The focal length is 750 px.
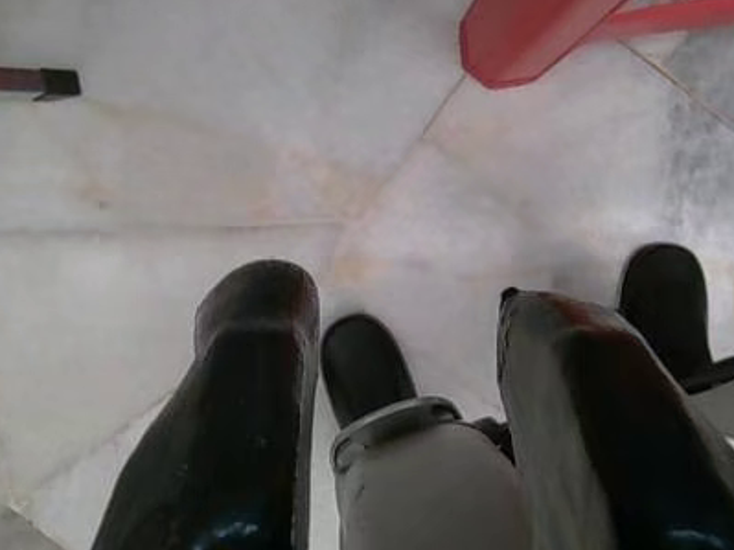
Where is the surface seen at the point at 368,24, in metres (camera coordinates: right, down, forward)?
(0.002, -0.216, 0.637)

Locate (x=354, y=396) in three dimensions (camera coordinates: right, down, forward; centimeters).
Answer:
(-1.1, 9.8, 61.7)

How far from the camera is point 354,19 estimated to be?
2.088ft

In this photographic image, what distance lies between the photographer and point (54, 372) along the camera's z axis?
0.642 meters

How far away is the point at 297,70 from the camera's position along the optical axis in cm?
63.8

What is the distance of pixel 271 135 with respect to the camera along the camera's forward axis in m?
0.641

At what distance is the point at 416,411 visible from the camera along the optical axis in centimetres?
29.7

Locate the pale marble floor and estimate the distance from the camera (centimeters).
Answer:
(113, 153), 63.6 centimeters

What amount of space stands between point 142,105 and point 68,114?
64 millimetres

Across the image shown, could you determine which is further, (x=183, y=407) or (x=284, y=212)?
(x=284, y=212)

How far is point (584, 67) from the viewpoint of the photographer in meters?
0.648

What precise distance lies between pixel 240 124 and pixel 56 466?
33.5 cm

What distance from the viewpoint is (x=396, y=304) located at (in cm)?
65.5

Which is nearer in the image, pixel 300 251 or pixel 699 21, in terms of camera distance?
pixel 699 21

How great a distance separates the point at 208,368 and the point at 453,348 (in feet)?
1.957

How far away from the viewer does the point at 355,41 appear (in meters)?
0.638

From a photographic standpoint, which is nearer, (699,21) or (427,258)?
(699,21)

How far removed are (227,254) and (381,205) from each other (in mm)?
140
